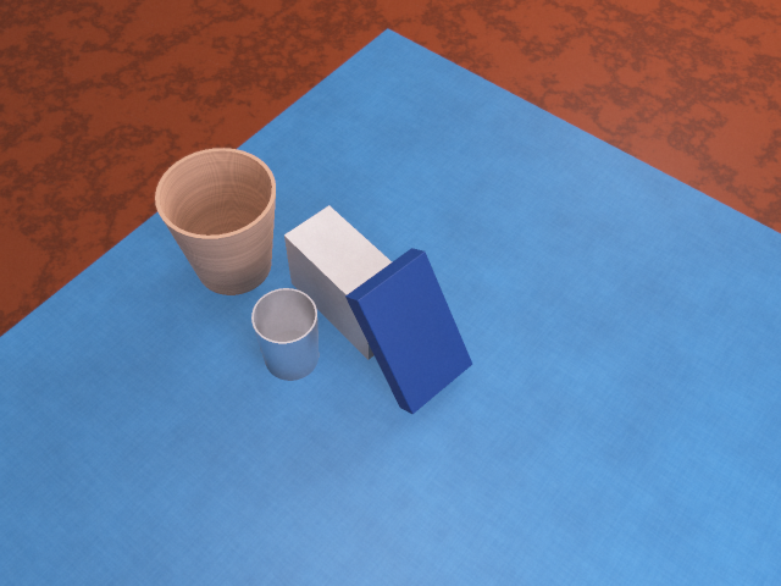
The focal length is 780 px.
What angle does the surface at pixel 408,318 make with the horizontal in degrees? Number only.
54

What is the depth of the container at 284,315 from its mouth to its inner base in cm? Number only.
5.2

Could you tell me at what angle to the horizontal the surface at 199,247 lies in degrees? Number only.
82

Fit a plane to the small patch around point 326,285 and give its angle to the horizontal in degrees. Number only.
89

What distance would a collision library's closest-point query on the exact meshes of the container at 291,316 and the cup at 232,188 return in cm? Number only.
3.9

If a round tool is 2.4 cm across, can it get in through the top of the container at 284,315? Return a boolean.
True

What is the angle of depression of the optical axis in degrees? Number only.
56

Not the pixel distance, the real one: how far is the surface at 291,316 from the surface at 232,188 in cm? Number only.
11.5

